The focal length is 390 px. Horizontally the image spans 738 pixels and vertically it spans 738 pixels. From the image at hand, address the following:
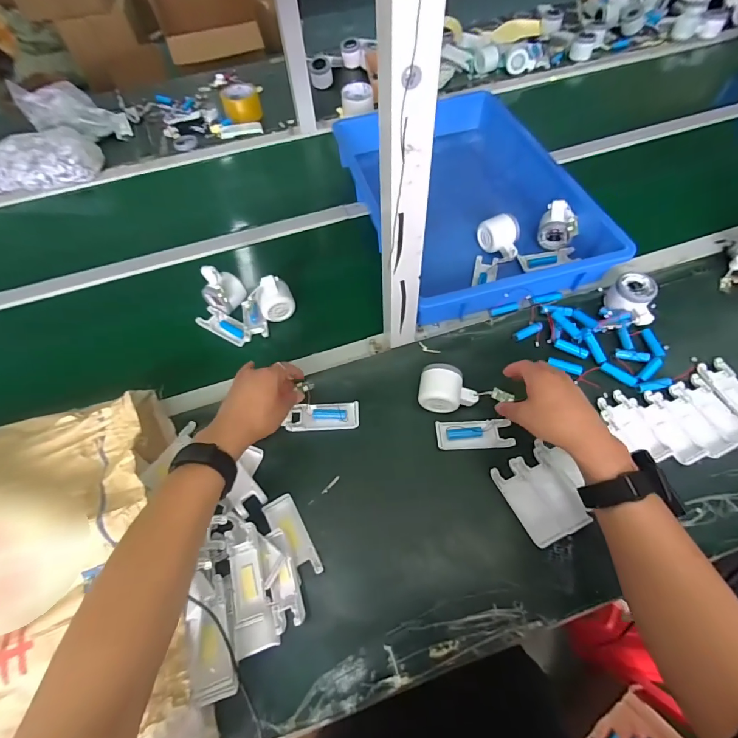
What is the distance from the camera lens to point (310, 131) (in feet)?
3.327

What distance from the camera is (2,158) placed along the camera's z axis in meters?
0.958

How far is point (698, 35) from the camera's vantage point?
1.227 metres

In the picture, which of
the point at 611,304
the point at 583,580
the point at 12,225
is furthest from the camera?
the point at 12,225

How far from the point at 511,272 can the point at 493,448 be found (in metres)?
0.354

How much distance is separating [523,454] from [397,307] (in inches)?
10.43

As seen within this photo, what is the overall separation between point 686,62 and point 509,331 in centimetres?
139.8

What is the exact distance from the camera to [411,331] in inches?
23.37

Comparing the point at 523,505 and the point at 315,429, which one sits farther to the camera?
the point at 315,429

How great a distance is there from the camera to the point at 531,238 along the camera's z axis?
2.498ft

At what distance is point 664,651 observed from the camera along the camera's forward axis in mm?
339

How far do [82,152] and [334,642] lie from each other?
3.815 ft

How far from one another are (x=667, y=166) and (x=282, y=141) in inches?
51.43

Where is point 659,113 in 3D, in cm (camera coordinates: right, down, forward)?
(106.9, -93.7, 141.9)

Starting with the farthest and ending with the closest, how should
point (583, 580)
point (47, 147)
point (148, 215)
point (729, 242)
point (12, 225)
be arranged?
point (148, 215), point (12, 225), point (47, 147), point (729, 242), point (583, 580)

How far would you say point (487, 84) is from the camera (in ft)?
3.850

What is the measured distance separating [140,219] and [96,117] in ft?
1.115

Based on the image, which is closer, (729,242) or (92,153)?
(729,242)

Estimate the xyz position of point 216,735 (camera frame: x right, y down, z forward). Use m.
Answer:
(-0.157, 0.375, 0.396)

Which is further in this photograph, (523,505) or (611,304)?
(611,304)

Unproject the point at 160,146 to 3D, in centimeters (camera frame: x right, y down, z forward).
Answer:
(-57.4, -61.2, 106.4)

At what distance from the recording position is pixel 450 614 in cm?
44.6

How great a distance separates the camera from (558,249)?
722 mm
